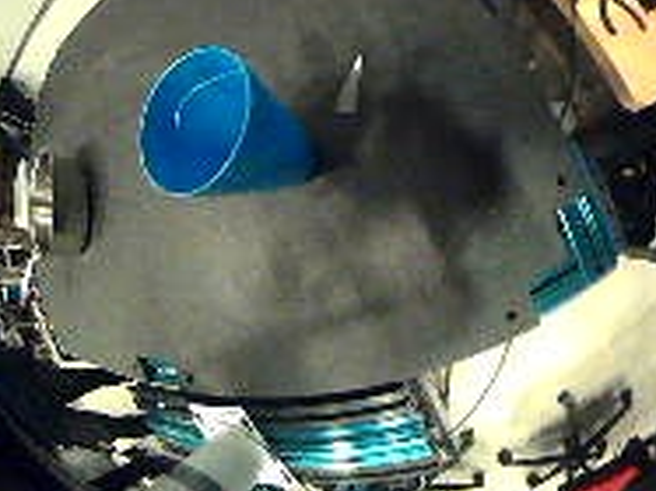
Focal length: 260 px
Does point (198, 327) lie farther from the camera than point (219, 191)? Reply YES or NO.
YES.
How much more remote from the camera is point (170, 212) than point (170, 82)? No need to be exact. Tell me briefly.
Point (170, 212) is farther by 18cm.
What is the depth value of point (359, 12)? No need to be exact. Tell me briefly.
About 21cm.
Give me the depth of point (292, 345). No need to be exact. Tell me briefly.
I'd estimate 28cm.
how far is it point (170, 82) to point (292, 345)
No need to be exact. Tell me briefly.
Somewhere around 25cm.
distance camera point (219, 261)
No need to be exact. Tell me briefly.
It's 29cm away.
